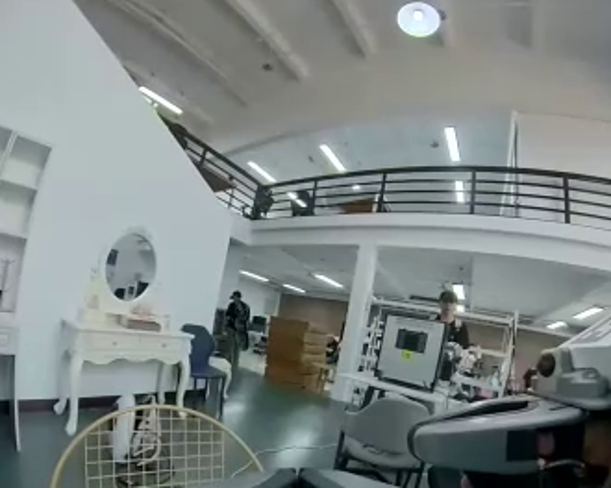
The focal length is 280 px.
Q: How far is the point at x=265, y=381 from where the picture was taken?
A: 12.5 ft
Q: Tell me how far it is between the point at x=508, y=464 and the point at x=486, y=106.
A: 17.2 ft
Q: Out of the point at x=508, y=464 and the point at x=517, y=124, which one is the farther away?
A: the point at x=517, y=124
